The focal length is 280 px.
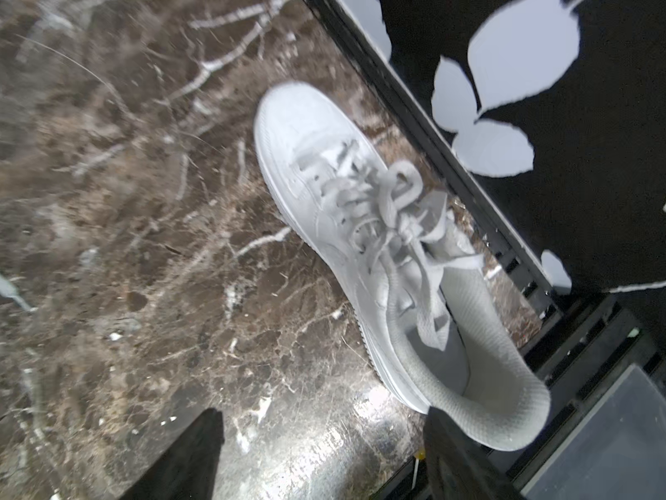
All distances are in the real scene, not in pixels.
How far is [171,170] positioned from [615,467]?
0.48m

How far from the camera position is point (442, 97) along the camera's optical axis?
0.33 metres

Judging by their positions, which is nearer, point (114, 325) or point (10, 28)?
point (114, 325)

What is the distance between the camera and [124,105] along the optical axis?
10.18 inches

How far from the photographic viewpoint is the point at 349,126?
0.732 ft

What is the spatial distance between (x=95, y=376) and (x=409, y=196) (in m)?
0.27

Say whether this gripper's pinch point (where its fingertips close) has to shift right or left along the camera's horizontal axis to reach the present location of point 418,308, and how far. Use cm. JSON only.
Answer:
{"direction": "right", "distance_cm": 4.6}

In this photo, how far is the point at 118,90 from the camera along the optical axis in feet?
0.85

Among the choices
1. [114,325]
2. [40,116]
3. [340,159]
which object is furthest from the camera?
[40,116]

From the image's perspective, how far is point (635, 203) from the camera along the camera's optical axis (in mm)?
241

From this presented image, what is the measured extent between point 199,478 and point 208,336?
0.592 ft

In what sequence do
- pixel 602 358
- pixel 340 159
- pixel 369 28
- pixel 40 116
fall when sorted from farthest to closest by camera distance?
1. pixel 369 28
2. pixel 602 358
3. pixel 40 116
4. pixel 340 159

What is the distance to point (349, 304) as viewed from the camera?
25.6 cm

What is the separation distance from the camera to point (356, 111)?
292 mm

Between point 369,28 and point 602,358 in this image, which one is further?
point 369,28

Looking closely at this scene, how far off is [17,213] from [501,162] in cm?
46.5

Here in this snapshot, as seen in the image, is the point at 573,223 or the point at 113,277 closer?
the point at 113,277

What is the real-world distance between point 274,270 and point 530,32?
10.84 inches

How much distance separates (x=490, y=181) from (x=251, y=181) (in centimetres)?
27.2

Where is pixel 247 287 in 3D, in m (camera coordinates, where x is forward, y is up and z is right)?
(0.246, -0.032, -0.077)

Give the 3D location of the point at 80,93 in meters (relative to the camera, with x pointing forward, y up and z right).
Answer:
(0.255, 0.136, -0.236)

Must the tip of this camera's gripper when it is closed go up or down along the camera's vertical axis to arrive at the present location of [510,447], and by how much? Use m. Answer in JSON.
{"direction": "down", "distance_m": 0.037}

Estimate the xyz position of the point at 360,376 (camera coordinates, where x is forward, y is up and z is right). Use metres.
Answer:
(0.247, -0.105, 0.024)

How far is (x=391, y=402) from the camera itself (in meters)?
0.25

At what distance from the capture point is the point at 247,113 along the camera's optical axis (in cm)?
27.5

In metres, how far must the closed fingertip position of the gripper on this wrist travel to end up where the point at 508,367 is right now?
0.12

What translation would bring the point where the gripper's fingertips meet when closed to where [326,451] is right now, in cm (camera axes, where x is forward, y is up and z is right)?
(13.8, -10.5, -0.2)
